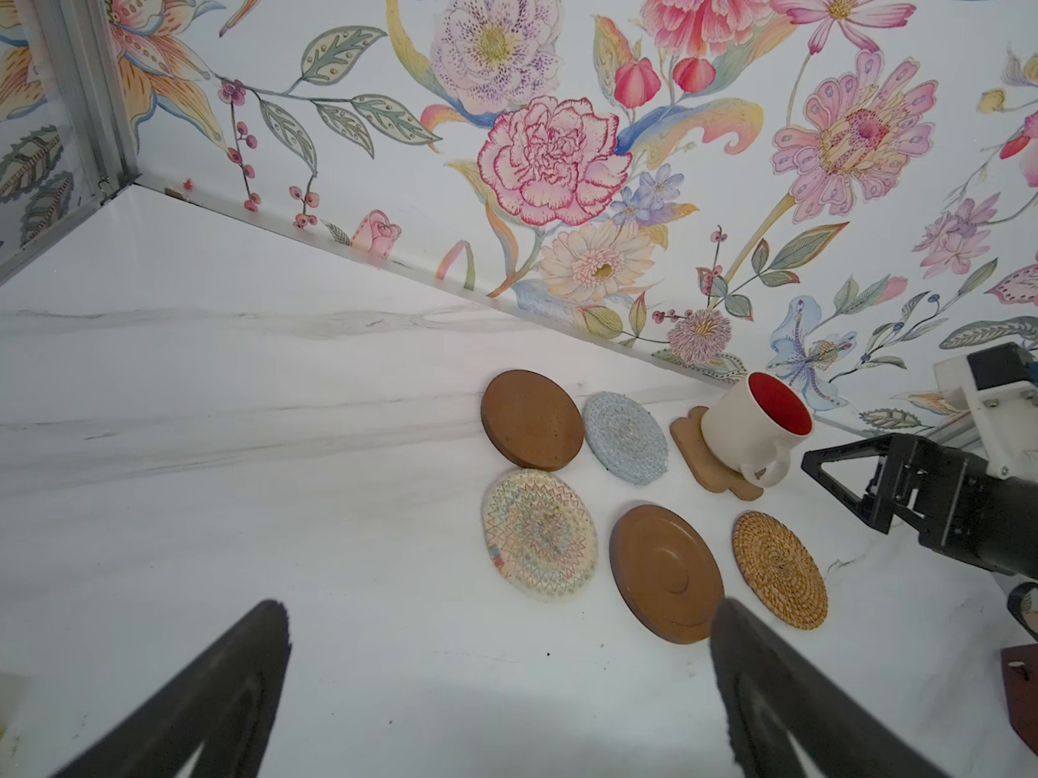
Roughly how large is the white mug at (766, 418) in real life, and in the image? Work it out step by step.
Physical size ≈ 10.9 cm
Endpoints: (727, 465), (791, 390)
Size in pixels = sqrt((791 - 727)^2 + (465 - 390)^2) = 99 px
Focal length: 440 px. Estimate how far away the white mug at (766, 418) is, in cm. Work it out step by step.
Depth = focal length * physical size / size in pixels = 440 * 10.9 / 99 = 48.4 cm
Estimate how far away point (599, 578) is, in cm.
36.4
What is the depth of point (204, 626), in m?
0.255
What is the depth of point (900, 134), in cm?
43.3
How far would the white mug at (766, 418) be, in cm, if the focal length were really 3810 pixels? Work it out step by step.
Depth = focal length * physical size / size in pixels = 3810 * 10.9 / 99 = 419.5 cm
